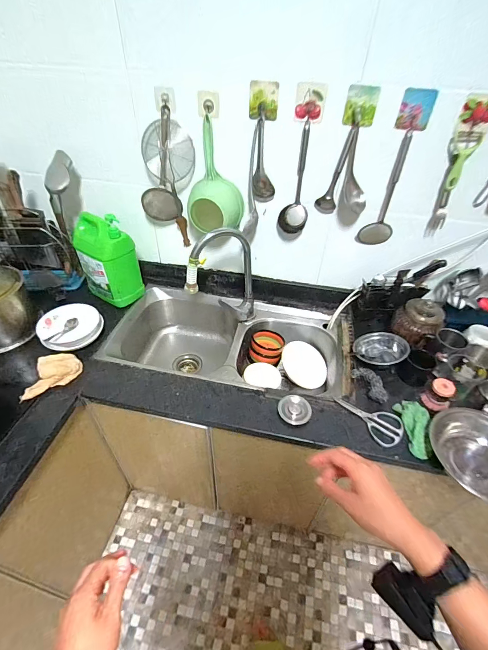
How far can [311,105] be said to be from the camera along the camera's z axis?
2.654ft

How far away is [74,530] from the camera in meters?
1.131

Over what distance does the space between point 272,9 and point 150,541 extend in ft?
5.698

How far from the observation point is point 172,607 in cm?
114.3

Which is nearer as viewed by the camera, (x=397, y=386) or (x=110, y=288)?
(x=397, y=386)

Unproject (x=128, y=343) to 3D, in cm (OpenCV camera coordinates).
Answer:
(-39.6, 6.4, 110.1)

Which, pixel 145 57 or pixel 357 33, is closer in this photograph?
pixel 357 33

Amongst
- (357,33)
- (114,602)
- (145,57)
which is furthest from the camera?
(145,57)

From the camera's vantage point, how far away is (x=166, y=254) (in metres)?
1.196

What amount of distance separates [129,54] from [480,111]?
0.869 metres

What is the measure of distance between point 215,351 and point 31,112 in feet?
3.163

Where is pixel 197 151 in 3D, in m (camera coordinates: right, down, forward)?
(-0.136, -0.508, 0.936)

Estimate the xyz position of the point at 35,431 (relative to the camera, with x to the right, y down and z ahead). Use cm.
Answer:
(-50.3, 25.8, 77.4)

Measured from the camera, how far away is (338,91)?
0.782 meters

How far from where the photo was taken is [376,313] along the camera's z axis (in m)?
1.018

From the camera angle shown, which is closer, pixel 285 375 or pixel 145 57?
pixel 145 57

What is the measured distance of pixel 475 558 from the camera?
1269mm

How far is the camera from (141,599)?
45.55 inches

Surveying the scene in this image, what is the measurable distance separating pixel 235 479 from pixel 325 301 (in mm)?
852

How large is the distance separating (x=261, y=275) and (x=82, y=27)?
82.4 centimetres

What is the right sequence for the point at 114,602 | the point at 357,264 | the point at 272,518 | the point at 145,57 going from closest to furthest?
1. the point at 114,602
2. the point at 145,57
3. the point at 357,264
4. the point at 272,518

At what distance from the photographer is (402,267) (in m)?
1.016

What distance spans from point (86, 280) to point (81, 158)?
403 millimetres
